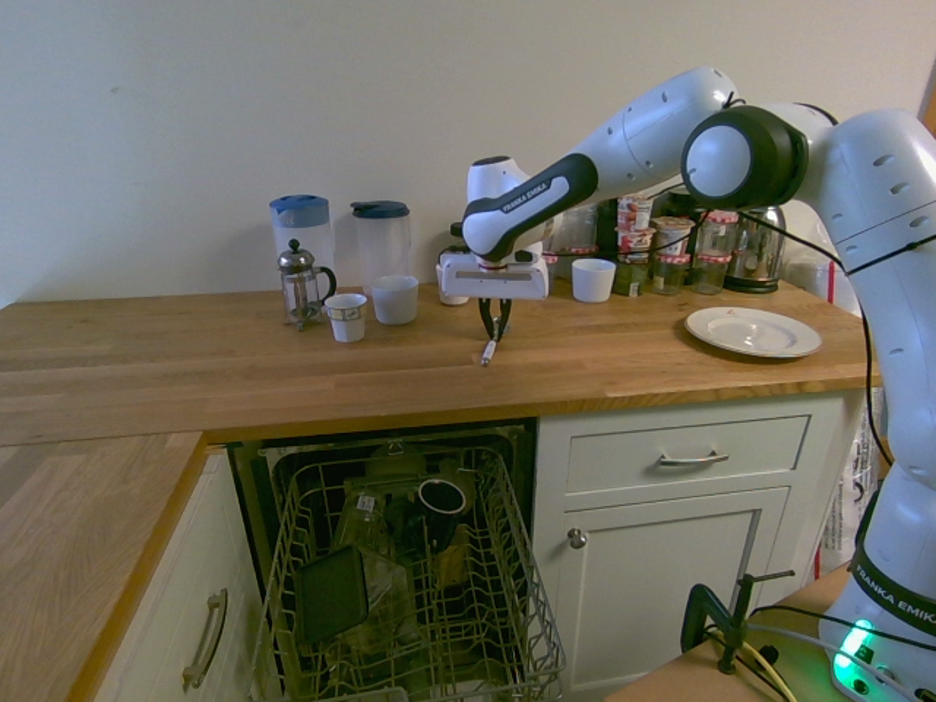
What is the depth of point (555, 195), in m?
0.784
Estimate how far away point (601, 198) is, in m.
0.778
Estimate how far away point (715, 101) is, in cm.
64.8
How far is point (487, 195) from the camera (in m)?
0.968
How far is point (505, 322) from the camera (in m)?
1.127
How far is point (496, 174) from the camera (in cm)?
95.2
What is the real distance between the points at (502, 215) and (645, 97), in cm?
24.4
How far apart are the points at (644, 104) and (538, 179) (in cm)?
15.9
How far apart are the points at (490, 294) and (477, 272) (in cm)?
4.9
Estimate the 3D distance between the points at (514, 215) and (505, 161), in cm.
16.7
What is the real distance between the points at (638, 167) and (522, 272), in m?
0.358
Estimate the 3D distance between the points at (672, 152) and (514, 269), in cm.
39.8
